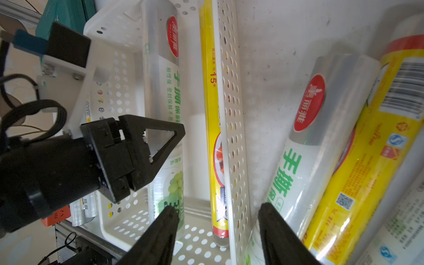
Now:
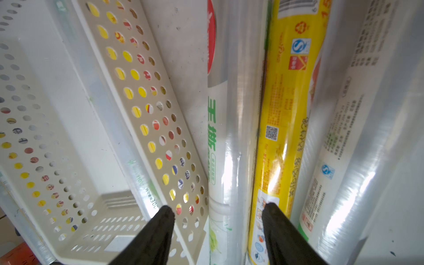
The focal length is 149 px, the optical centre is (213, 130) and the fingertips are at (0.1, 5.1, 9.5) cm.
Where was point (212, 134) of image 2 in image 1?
[286, 182]
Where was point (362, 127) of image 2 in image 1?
out of view
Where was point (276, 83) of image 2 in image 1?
[363, 161]
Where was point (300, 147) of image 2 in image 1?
[368, 223]
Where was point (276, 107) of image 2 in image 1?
[356, 181]
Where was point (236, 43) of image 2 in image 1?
[337, 120]
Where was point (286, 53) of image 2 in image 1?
[381, 141]
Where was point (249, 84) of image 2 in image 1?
[336, 153]
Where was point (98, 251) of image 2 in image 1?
[132, 237]
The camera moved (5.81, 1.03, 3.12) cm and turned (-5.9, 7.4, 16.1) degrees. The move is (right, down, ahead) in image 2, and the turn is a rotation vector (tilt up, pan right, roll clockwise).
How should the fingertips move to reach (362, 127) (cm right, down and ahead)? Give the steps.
In image 1: out of view, so can't triangulate
Estimated depth ~ 10.5 cm
Right of the camera = (x - centre x) * depth / focal length = (362 - 213) * 10.5 / 149 = 10.5 cm
Down from the camera = (y - centre y) * depth / focal length = (127 - 130) * 10.5 / 149 = -0.2 cm
From the fingertips = (right, down, depth) - fingertips = (10.5, -0.2, 10.5) - (0.1, 5.1, 9.5) = (10.4, -5.3, 1.0) cm
Between the fingers? no
